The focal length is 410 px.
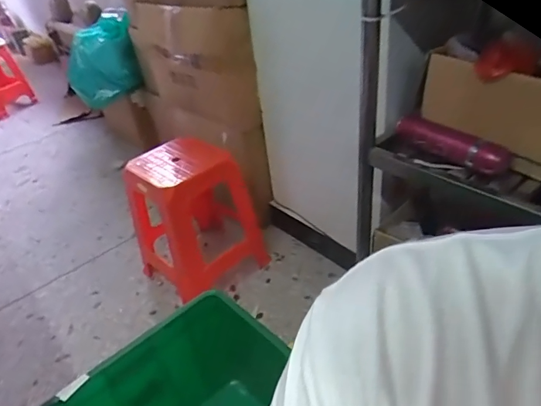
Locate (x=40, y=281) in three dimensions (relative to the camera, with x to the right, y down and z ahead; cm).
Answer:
(-93.5, 31.8, 167.5)

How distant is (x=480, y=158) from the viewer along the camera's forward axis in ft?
2.748

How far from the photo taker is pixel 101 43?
2136 millimetres

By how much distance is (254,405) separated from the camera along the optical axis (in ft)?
3.861

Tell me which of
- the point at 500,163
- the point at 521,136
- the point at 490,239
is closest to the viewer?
the point at 490,239

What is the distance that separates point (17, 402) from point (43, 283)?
0.537 meters

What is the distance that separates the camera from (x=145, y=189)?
1301mm

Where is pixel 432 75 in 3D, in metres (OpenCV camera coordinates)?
(0.352, -0.276, 0.894)

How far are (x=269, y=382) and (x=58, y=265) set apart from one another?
3.437 ft

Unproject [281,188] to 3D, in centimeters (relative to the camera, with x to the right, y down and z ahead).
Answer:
(4.5, -6.0, 166.4)

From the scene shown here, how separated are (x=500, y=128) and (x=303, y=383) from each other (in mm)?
1006

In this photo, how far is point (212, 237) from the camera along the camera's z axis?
1725 mm

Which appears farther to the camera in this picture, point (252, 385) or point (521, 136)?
point (252, 385)

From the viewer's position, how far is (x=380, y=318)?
7.52 inches

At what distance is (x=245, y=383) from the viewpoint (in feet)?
3.846

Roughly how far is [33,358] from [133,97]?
1.500 meters

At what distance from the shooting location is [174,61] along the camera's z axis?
1534 millimetres

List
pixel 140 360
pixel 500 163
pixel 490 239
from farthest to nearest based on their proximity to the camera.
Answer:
pixel 140 360, pixel 500 163, pixel 490 239

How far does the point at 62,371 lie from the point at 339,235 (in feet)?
3.296

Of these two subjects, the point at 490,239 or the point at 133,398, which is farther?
the point at 133,398

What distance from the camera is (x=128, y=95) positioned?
2364mm

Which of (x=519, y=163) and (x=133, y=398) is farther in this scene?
(x=133, y=398)

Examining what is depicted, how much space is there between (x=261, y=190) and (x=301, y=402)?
1504 millimetres
